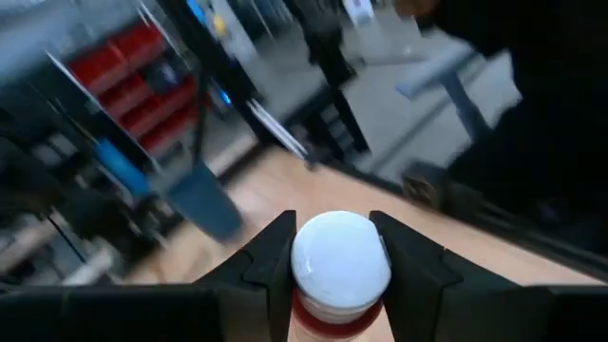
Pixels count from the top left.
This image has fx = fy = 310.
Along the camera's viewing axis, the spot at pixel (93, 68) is 344.6 centimeters out.
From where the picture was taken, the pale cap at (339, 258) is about 8.0 centimeters away.
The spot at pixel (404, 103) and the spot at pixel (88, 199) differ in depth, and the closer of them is the spot at pixel (88, 199).
